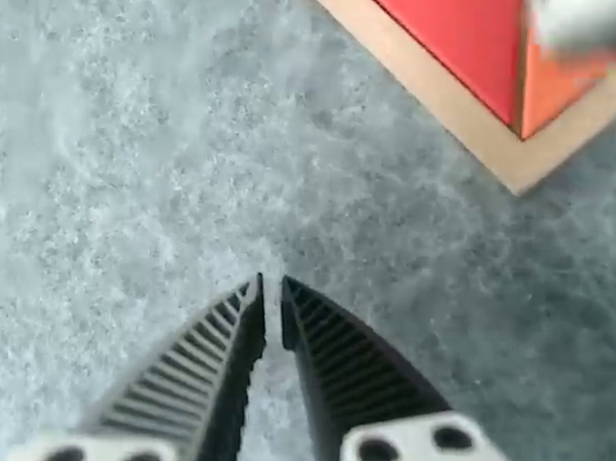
what depth is pixel column 140, row 207 at
A. 14.4 centimetres B. 31.5 centimetres C. 6.6 centimetres
Answer: A. 14.4 centimetres
what depth is pixel column 152, row 228 at
A. 14.3 centimetres B. 20.8 centimetres C. 9.8 centimetres
Answer: A. 14.3 centimetres
what depth is pixel column 602, row 331 at
A. 19.6 centimetres B. 10.8 centimetres
Answer: B. 10.8 centimetres
what depth is pixel column 515, row 151 at
A. 5.2 centimetres B. 11.2 centimetres C. 1.1 centimetres D. 2.4 centimetres
Answer: B. 11.2 centimetres
what depth is pixel column 590, row 409 at
A. 1.1 centimetres B. 5.1 centimetres C. 10.8 centimetres D. 2.4 centimetres
Answer: C. 10.8 centimetres
what depth is pixel column 57, row 50 at
A. 6.0 centimetres B. 15.5 centimetres C. 9.7 centimetres
Answer: B. 15.5 centimetres
how far away is pixel column 410, row 22 from the camera in this shot
A. 3.1 centimetres B. 11.7 centimetres C. 6.1 centimetres D. 22.5 centimetres
Answer: B. 11.7 centimetres
In three-dimensional space, how far apart are pixel column 590, row 409 and pixel column 57, row 50?
A. 8.8 centimetres B. 18.3 centimetres C. 26.3 centimetres D. 12.7 centimetres
Answer: B. 18.3 centimetres
